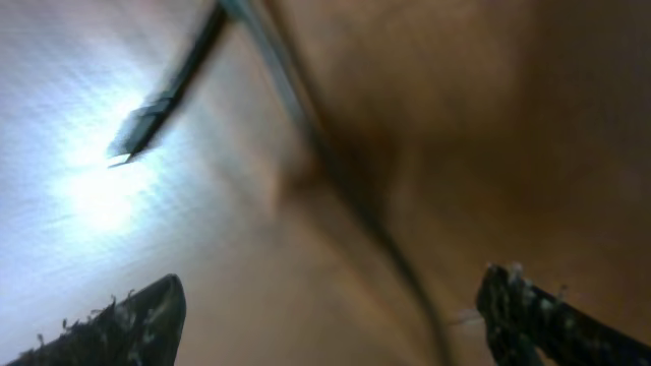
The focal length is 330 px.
<question>what is distance of the spot at (82,211) to the camera
Tell me briefly.</question>
<answer>139 mm or so.</answer>
<question>Compare the depth of the spot at (280,197) and the spot at (393,29). Which is farther? Answer in a sentence.</question>
<answer>The more distant is the spot at (280,197).</answer>
<question>Can you tell how far the spot at (412,163) is from the camera? Tell me briefly.</question>
<answer>Looks like 133 mm.</answer>
<question>What's the camera's distance to the spot at (216,133)? Answer in a sentence.</question>
<answer>The camera is 128 mm from the spot at (216,133).</answer>
<question>I want to know how far the spot at (299,217) is from the camera. Tell me briefly.</question>
<answer>Looks like 142 mm.</answer>
<question>Work out how far the spot at (412,163) is from the spot at (299,217). Answer in a sentence.</question>
<answer>My estimate is 52 mm.</answer>
<question>How much distance separates the camera from the spot at (171,242)? Tell me briefly.</question>
<answer>146 mm from the camera.</answer>
